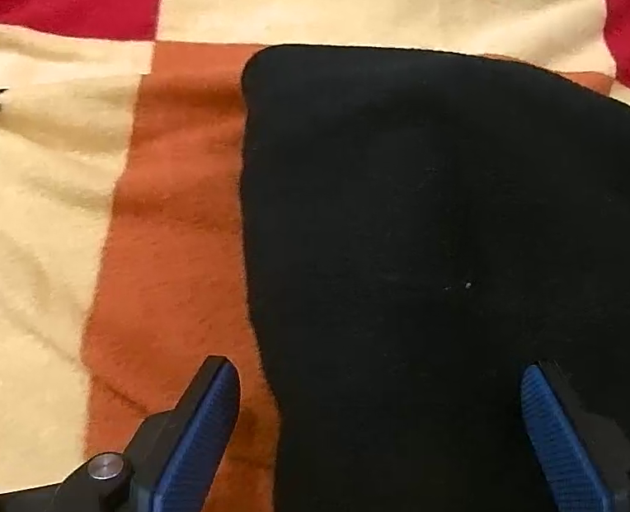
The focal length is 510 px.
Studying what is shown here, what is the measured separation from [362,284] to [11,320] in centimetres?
10.2

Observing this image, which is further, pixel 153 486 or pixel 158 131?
pixel 158 131

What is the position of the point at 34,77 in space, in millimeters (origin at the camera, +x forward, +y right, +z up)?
(168, -112, 68)

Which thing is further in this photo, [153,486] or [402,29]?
[402,29]

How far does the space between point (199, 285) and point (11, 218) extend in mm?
67

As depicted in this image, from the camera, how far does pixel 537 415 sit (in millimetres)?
99

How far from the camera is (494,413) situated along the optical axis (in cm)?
10.8

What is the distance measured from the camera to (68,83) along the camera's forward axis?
0.534ft

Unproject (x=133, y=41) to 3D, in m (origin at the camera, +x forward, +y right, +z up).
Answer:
(0.191, -0.078, 0.088)

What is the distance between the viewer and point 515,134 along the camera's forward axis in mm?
133

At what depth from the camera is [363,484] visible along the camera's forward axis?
100 millimetres

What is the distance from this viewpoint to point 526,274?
0.410ft

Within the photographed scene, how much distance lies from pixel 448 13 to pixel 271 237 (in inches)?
6.94

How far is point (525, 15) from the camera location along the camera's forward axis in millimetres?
238

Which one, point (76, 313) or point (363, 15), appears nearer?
point (76, 313)

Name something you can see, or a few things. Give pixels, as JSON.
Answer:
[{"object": "folded black pants", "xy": [468, 301]}]

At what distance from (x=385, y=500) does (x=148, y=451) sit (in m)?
0.05

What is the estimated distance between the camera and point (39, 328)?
0.13m
